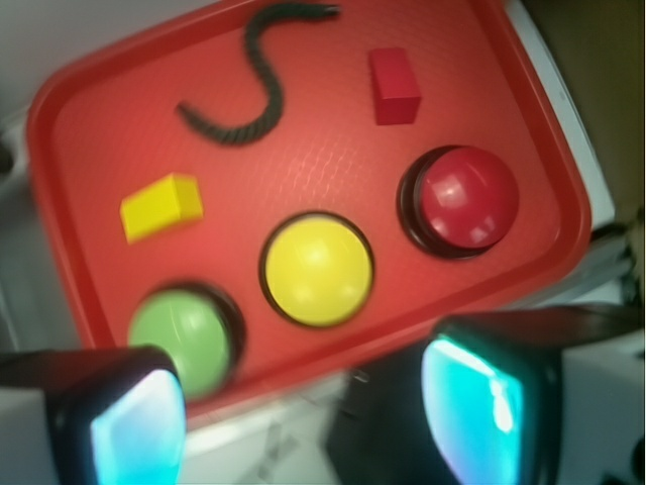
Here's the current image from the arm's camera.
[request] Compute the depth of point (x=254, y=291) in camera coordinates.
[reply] About 260 mm.
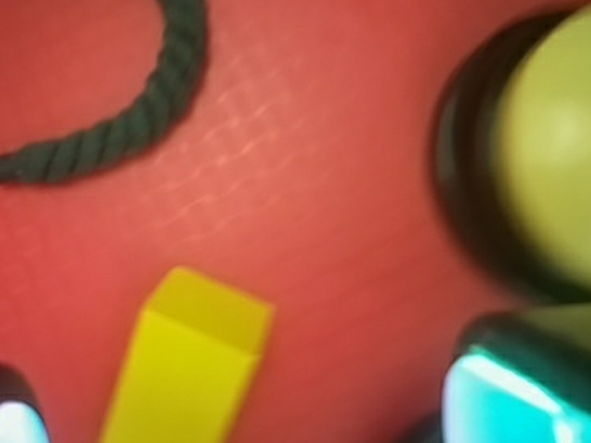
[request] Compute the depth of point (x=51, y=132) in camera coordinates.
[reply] About 154 mm.
